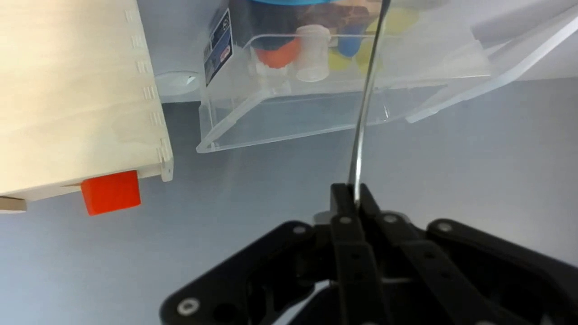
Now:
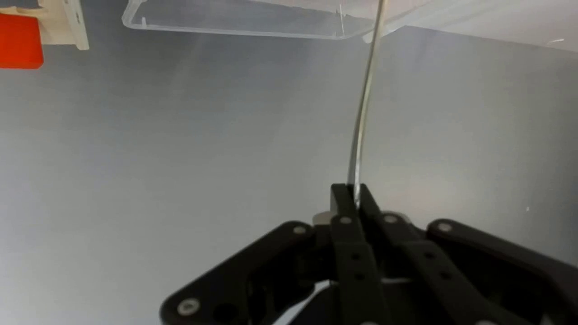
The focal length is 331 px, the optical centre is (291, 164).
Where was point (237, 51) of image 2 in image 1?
[289, 144]
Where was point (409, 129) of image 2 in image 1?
[467, 190]
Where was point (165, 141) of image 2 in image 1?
[230, 236]
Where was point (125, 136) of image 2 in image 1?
[196, 236]
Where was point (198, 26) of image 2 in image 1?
[257, 139]
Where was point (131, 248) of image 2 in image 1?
out of view
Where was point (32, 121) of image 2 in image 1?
[121, 233]
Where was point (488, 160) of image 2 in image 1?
[563, 210]
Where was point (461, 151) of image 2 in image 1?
[530, 204]
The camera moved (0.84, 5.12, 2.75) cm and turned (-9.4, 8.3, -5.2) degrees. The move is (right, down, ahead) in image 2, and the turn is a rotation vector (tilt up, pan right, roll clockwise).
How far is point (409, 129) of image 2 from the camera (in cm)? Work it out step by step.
In image 1: (467, 190)
Lens distortion: small
Corrected for the turn = (467, 190) rotated by (9.4, -8.3, 5.2) degrees = (409, 148)
Parallax in y = 148 - 129 = 19 px
Pixels from centre = 148 - 164 = -16 px
Depth = (focal length * move down - pixels from centre * move ahead) / parallax = (331 * 5.12 - (-16) * 2.75) / 19 = (1694.72 - (-44)) / 19 = 1738.72 / 19 = 91.5 cm
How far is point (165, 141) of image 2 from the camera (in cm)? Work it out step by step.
In image 1: (230, 236)
Lens distortion: small
Corrected for the turn = (230, 236) rotated by (9.4, -8.3, 5.2) degrees = (176, 174)
Parallax in y = 174 - 141 = 33 px
Pixels from centre = 174 - 164 = 10 px
Depth = (focal length * move down - pixels from centre * move ahead) / parallax = (331 * 5.12 - 10 * 2.75) / 33 = (1694.72 - 27.5) / 33 = 1667.22 / 33 = 50.5 cm
